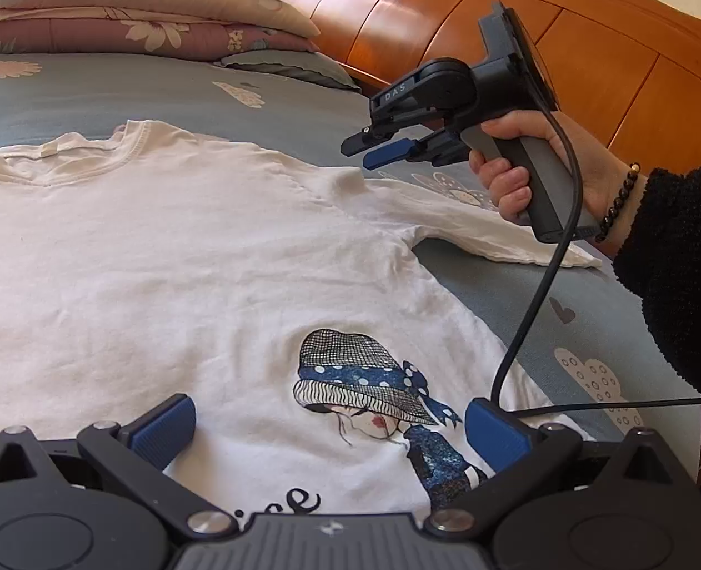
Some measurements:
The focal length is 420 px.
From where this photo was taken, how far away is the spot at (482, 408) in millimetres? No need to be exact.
131 mm
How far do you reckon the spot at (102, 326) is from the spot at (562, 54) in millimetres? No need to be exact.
964 mm
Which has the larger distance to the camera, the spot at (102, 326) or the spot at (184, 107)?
the spot at (184, 107)
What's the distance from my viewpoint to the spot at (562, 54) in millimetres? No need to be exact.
719 mm
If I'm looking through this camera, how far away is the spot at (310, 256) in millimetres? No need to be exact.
259 mm
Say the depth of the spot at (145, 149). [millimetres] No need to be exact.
299 mm
